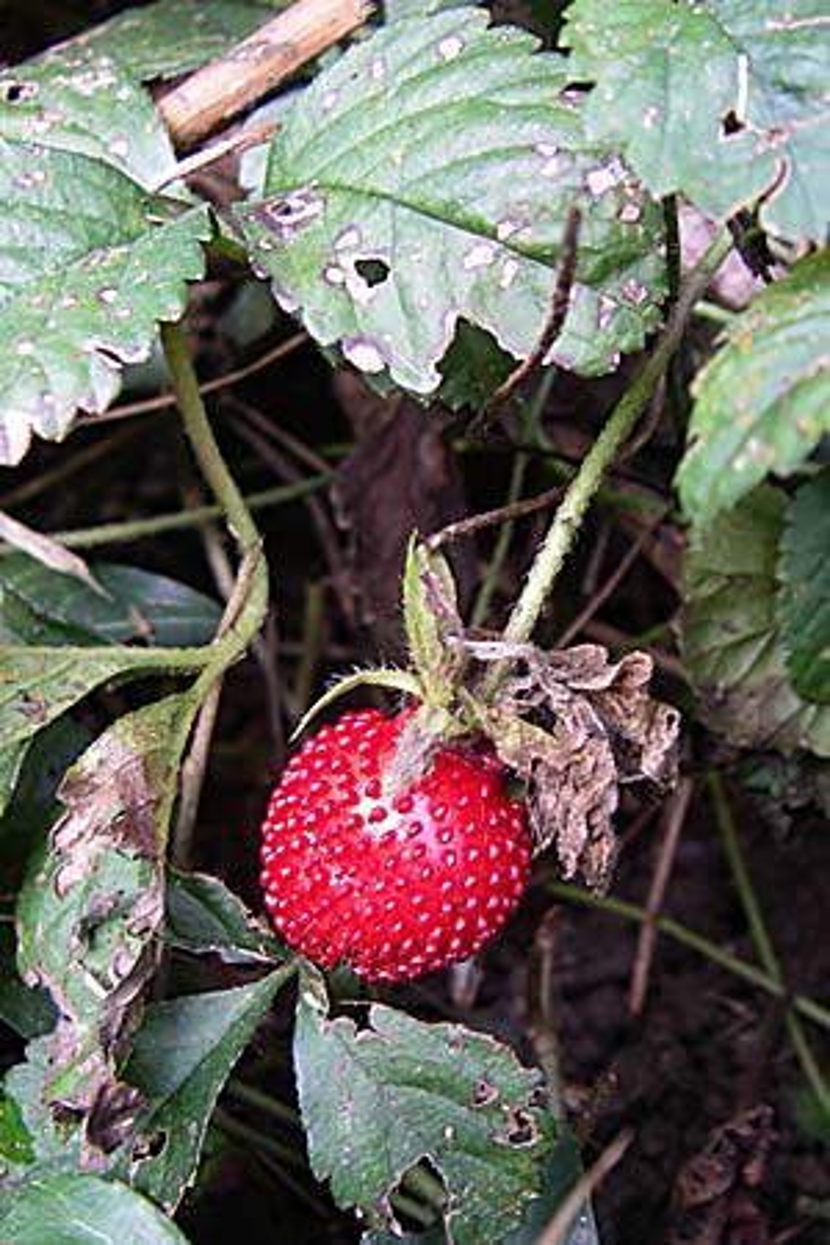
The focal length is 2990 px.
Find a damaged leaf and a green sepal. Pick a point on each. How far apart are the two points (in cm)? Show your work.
Damaged leaf: at (100, 914), depth ≈ 13.8 cm
Green sepal: at (432, 623), depth ≈ 13.0 cm
Difference across the image ≈ 2.0 cm
Depth difference = 13.8 - 13.0 = 0.8 cm
Distance = √(difference across the image² + depth difference²) = √(2.0² + 0.8²) = 2.2 cm
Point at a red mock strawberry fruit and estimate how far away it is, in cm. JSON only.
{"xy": [391, 853], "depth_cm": 13.3}
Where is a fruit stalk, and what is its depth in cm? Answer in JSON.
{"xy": [601, 457], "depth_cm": 13.8}
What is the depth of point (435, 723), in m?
0.13
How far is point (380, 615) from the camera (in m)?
0.18
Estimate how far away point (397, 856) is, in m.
0.13
